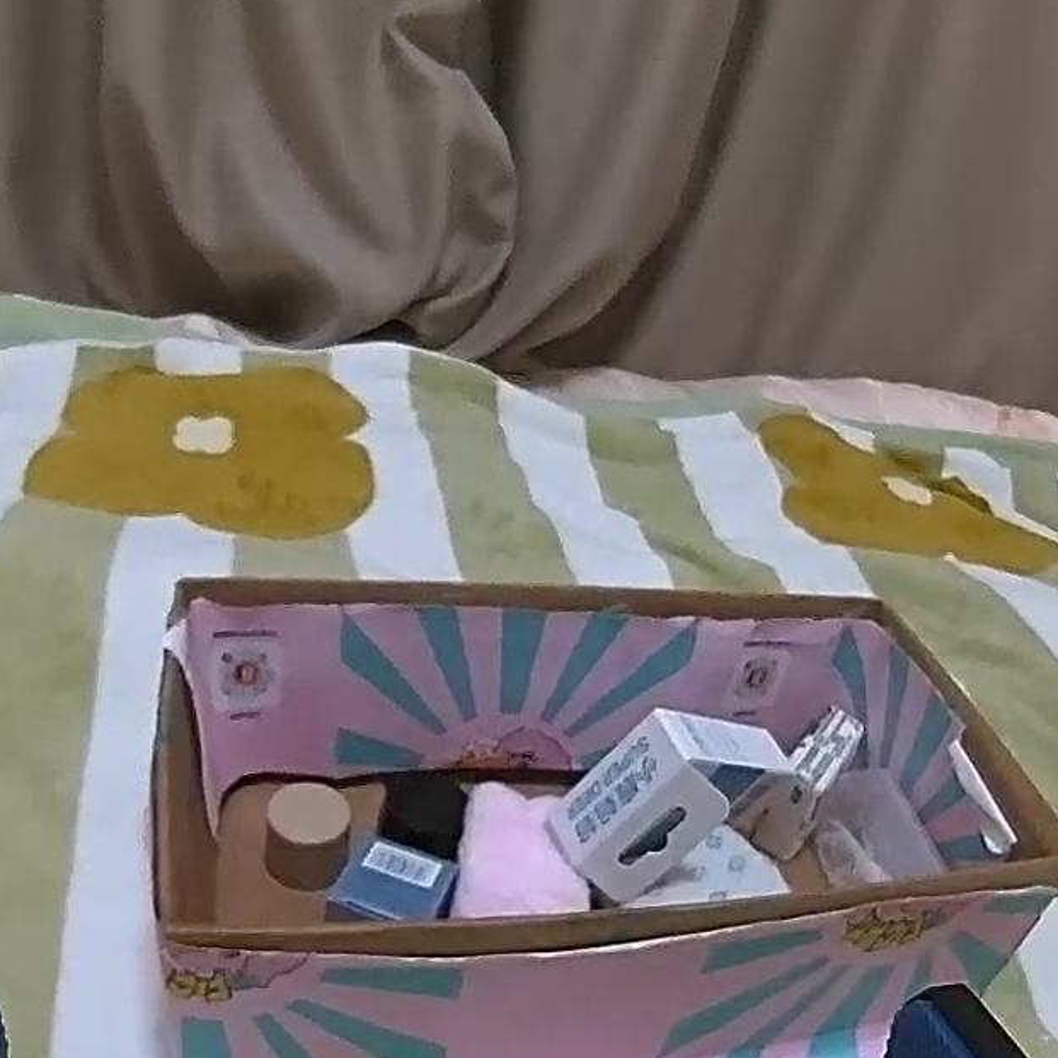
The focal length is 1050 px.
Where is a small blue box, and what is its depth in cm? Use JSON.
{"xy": [385, 881], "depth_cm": 37.2}
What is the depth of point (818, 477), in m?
0.801
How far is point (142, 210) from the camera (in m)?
0.906
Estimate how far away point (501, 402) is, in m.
0.852
